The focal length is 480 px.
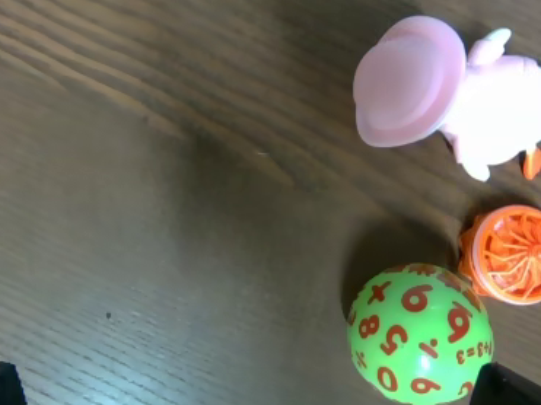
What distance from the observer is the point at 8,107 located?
0.249m

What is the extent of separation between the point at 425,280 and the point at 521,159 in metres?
0.121

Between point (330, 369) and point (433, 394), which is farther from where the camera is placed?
point (330, 369)

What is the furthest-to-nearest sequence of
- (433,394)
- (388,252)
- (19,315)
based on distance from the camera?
(388,252), (19,315), (433,394)

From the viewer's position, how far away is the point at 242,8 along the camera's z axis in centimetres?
27.5

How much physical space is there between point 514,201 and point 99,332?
244mm

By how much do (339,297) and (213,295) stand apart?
0.225 ft

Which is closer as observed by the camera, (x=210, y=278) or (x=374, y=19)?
(x=210, y=278)

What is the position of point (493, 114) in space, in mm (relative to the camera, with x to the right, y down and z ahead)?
(112, -44, 247)

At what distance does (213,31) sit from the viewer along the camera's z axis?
0.887ft

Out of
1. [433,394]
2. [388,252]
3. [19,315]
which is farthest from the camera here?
[388,252]

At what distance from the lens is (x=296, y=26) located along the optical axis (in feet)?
0.911

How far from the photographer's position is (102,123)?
0.255 meters

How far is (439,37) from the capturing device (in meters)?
0.229

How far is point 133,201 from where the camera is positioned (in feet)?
0.827

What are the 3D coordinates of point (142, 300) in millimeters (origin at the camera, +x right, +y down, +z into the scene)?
(-68, 52, 246)

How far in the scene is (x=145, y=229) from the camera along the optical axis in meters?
0.251

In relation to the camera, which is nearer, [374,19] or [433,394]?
[433,394]

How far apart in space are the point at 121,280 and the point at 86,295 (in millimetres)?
20

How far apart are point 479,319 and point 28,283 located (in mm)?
219

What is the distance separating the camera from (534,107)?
0.243 meters

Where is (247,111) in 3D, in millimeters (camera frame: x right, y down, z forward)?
(-14, -51, 267)

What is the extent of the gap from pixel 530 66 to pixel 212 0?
17.1 centimetres
